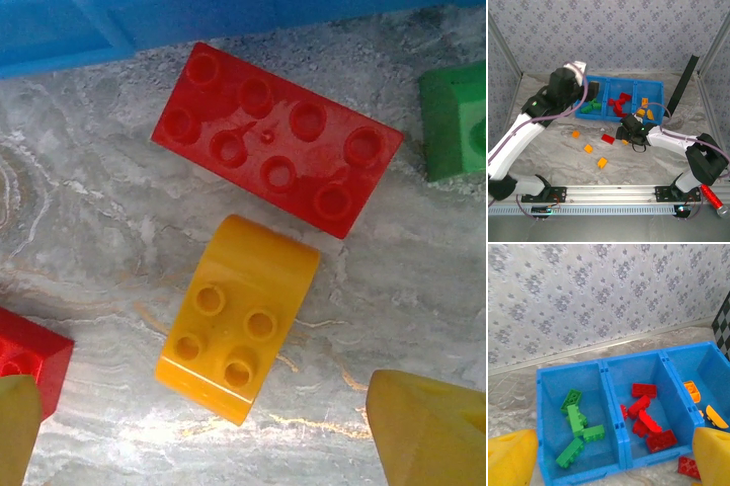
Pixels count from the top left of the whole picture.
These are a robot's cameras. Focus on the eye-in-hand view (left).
Operator: Looking at the orange-yellow lego seen at column 239, row 319, how wide is it?
A) 14 mm
B) 31 mm
Robot: B
Operator: Measure longest side of the orange-yellow lego seen at column 239, row 319.
A) 124 mm
B) 57 mm
C) 268 mm
Robot: B
